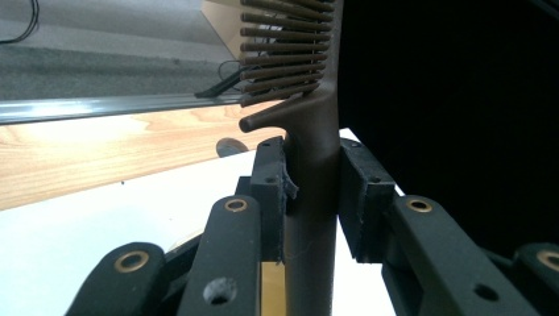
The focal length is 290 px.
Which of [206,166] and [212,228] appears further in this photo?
[206,166]

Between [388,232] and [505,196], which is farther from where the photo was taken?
[505,196]

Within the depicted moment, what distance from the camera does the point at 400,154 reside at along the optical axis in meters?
1.178

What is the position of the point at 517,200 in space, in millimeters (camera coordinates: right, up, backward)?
(784, -142, -927)

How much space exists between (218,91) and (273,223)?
1.465 metres

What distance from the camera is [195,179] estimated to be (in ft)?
1.029

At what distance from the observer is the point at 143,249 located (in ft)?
0.200

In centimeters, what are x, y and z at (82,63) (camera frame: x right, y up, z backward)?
(-82.5, 39.6, -119.3)

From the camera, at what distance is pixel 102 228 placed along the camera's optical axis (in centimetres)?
23.5

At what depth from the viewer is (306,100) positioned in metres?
0.089

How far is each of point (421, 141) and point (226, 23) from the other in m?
1.502

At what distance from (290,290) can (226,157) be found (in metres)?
0.276

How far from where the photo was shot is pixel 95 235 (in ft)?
0.755

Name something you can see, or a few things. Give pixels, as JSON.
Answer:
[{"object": "teeth", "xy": [284, 53]}]

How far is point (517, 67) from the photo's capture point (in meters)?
0.868

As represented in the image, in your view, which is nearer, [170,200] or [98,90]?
[170,200]

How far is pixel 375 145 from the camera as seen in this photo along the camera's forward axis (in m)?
1.253

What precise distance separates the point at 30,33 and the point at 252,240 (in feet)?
5.203
